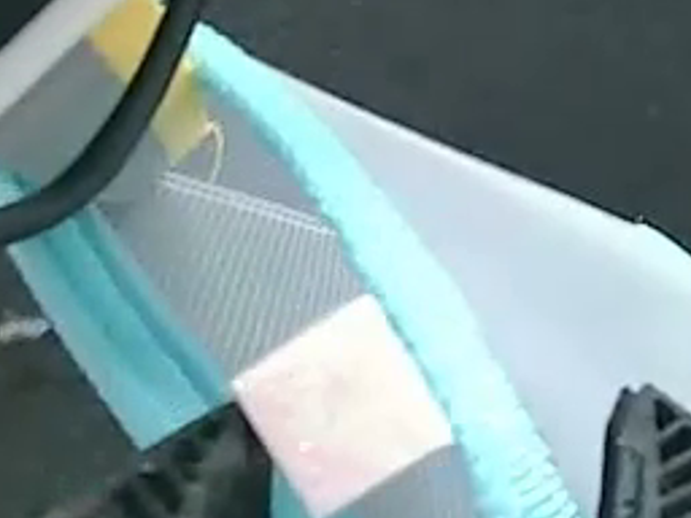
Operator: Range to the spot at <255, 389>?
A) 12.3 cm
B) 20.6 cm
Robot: A) 12.3 cm
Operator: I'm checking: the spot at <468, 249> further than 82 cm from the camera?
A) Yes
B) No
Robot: B) No
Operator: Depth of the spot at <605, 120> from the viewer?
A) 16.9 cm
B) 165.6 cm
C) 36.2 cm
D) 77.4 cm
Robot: C) 36.2 cm
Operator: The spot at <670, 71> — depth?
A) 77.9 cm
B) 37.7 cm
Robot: B) 37.7 cm
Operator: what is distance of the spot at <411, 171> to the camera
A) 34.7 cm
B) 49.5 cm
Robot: A) 34.7 cm
